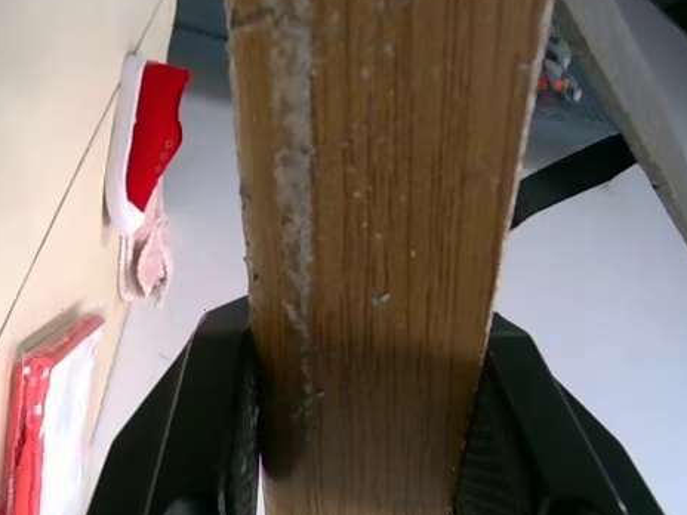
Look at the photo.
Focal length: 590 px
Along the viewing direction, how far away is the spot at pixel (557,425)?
About 0.064 m

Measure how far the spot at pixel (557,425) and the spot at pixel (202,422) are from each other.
About 0.038 m

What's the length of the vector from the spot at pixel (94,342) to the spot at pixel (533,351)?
About 0.428 m

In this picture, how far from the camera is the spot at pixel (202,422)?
About 0.061 m

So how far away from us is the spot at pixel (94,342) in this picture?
About 0.439 m

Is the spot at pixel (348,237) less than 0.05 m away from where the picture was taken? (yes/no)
No

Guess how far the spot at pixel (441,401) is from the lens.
About 0.073 m

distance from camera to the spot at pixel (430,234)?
About 0.064 m

